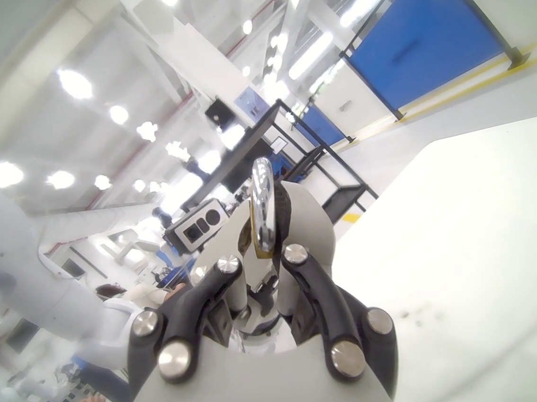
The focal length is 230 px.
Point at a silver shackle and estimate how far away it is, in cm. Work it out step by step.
Position in the image: (261, 187)
Opposite edges: (250, 208), (274, 207)
Apparent size = √((274 − 250)² + (208 − 207)²) = 24 px
Actual size ≈ 1.1 cm
Depth = focal length × actual size ÷ apparent size = 230 × 1.1 ÷ 24 = 10.5 cm
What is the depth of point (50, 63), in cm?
249.6
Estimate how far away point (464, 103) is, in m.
1.84
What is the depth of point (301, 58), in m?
5.04
